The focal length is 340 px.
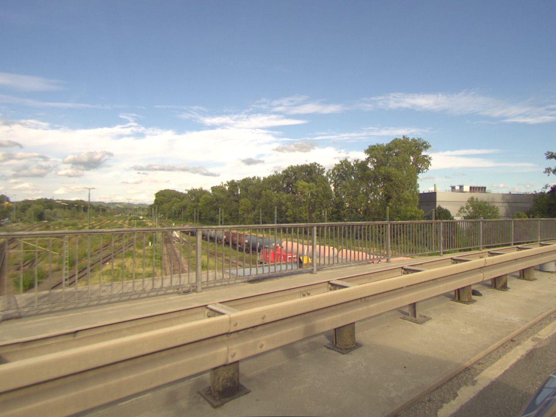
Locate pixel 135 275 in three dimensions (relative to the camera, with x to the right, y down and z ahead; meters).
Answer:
(-20.38, 9.13, 49.68)

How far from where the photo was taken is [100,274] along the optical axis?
50413 millimetres

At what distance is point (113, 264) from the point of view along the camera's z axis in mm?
57540

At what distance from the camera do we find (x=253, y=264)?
62147mm

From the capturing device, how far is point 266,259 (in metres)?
60.5

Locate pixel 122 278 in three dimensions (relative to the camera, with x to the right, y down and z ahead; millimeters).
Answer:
(-21400, 9256, 48106)

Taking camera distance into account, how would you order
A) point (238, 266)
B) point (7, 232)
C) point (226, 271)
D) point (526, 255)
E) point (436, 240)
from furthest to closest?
point (238, 266) → point (226, 271) → point (436, 240) → point (526, 255) → point (7, 232)

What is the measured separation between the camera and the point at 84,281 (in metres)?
49.1

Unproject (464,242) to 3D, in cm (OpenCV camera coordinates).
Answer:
(576, 101, 1055)

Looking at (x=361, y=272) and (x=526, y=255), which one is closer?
(x=526, y=255)

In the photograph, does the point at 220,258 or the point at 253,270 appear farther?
the point at 220,258

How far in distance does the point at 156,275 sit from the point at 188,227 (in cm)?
4925

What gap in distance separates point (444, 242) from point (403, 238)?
200cm

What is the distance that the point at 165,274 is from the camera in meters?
54.9

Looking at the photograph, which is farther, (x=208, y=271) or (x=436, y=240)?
(x=208, y=271)

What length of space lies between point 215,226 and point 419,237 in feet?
19.8

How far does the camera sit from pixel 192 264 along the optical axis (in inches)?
2563

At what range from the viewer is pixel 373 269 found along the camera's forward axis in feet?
157

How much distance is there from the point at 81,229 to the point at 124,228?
50 centimetres

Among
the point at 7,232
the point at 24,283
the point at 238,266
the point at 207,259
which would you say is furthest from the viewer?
the point at 207,259

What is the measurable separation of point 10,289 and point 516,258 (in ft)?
183

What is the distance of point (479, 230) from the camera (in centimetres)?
1109

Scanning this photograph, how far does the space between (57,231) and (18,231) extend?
0.36 metres
